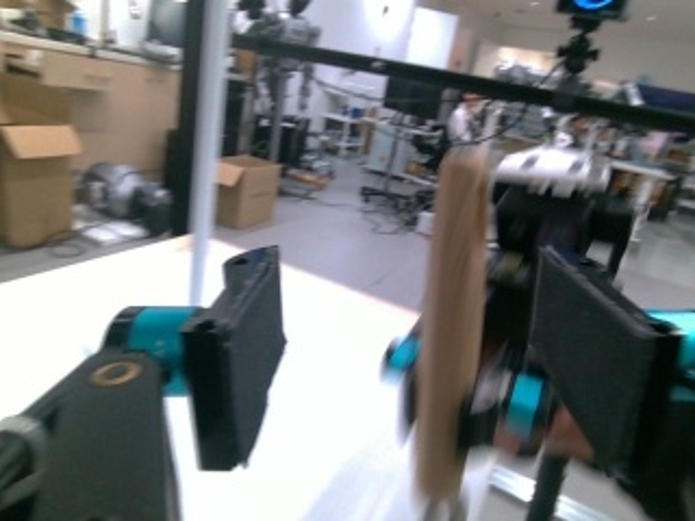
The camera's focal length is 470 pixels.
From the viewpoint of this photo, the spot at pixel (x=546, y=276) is 9.3 centimetres away.
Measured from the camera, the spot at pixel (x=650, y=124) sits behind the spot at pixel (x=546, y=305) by 82.6 centimetres.
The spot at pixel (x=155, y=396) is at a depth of 6.1 centimetres.
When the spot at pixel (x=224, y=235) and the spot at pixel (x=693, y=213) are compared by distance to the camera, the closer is the spot at pixel (x=224, y=235).
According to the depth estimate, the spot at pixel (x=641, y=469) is 6.4 centimetres from the camera.
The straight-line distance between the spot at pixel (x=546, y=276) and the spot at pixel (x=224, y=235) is 266.2 centimetres.
